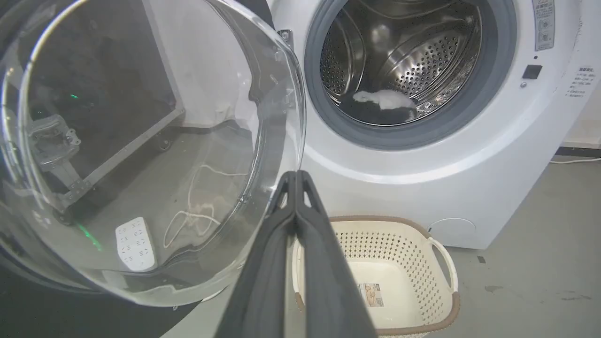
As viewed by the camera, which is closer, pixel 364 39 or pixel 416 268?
pixel 416 268

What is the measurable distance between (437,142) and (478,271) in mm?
391

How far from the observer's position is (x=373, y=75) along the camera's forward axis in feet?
2.441

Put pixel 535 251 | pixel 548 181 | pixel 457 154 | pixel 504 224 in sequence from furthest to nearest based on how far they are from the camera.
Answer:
pixel 548 181 → pixel 535 251 → pixel 504 224 → pixel 457 154

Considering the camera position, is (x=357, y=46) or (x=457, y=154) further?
(x=357, y=46)

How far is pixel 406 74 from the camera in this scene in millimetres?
668

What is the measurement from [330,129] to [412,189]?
23.0 cm

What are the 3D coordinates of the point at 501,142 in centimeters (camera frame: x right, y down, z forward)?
(38.3, -4.2, 41.7)

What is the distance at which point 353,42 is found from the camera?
710mm

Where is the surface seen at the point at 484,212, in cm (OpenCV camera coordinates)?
(42.9, 11.2, 51.4)

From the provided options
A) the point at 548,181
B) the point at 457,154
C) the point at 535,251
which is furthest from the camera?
the point at 548,181

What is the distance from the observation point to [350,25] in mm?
681

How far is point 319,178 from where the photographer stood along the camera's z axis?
0.550 m

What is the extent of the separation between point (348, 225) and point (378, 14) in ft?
1.927

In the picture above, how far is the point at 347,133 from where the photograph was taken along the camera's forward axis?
0.491 meters

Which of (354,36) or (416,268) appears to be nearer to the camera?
(416,268)

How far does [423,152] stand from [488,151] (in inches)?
4.57

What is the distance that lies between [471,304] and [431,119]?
442 mm

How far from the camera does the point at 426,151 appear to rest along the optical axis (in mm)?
473

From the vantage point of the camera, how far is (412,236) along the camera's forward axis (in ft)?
1.744

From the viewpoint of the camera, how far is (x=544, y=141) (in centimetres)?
38.9

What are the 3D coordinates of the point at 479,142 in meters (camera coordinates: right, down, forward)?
(0.352, -0.042, 0.436)

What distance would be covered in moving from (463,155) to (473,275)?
13.46 inches
